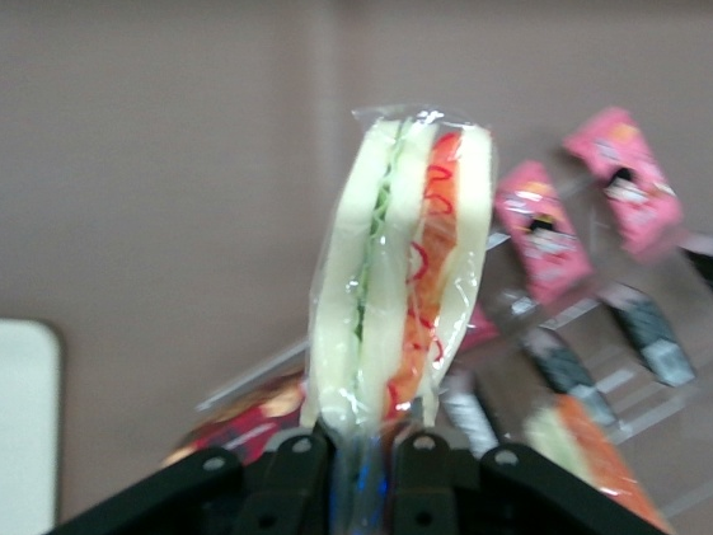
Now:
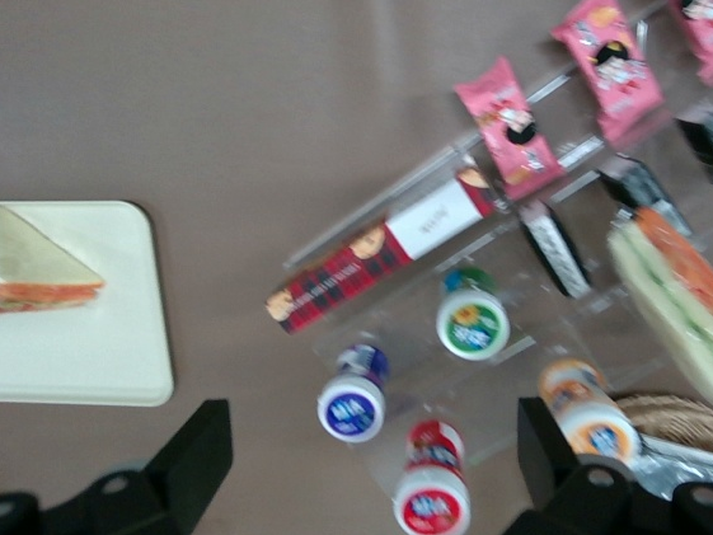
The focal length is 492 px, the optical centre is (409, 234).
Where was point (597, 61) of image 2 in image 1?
[530, 231]
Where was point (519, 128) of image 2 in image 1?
hidden
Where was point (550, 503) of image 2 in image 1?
on the gripper
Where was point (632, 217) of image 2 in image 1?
[551, 403]
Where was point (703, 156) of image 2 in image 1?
[625, 339]
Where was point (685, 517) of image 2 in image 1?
on the gripper
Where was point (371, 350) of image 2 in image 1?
hidden
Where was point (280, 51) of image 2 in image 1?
[222, 186]
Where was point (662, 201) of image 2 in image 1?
[582, 386]
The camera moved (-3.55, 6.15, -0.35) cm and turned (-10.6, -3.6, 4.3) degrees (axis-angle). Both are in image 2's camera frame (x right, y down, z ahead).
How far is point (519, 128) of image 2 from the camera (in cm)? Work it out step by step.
Match in image 1: hidden, so can't triangulate
Depth: about 45.5 cm
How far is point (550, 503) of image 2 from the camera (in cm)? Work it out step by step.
Match in image 1: it moves with the camera, so can't triangulate
Depth: about 8.7 cm
